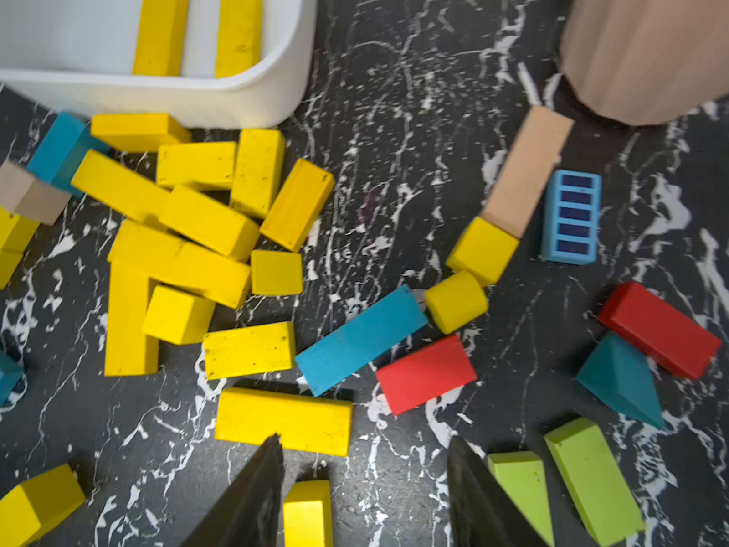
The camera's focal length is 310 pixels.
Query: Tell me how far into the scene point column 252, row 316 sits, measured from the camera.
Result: around 23.0 centimetres
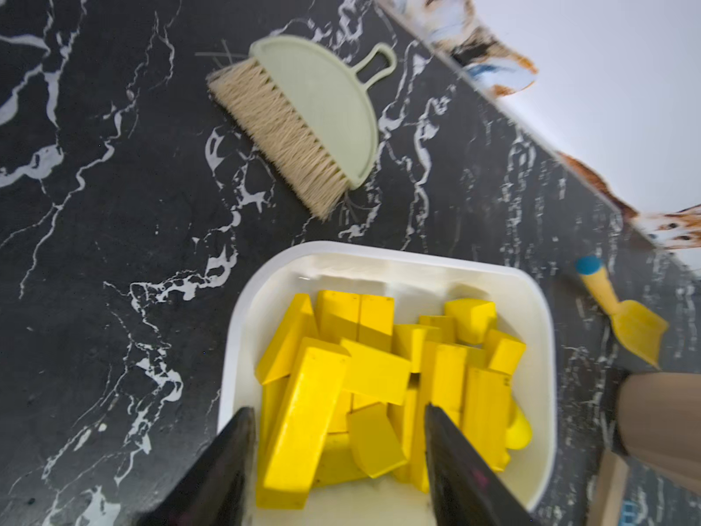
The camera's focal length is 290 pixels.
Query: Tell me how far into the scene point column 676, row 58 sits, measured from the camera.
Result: around 27.5 centimetres
